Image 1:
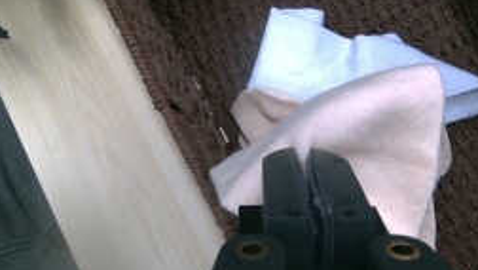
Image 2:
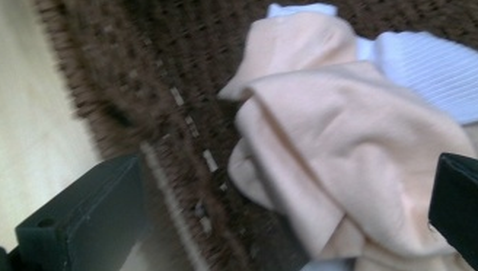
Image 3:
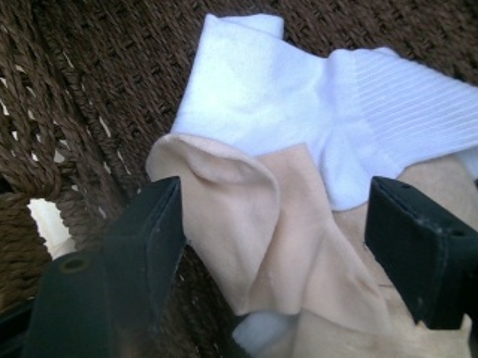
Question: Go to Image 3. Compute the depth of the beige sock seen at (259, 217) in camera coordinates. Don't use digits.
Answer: One hundred fifty-one millimetres.

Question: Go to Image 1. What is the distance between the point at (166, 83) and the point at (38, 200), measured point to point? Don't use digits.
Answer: Two hundred ninety-nine millimetres.

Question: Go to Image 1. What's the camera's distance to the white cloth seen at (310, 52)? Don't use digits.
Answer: Three hundred fifty-one millimetres.

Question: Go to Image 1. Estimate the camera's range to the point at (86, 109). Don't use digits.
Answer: Three hundred ninety-four millimetres.

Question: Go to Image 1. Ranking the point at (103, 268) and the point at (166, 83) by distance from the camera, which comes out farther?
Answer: The point at (103, 268).

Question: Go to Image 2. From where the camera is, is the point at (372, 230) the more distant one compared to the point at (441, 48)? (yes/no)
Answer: No.

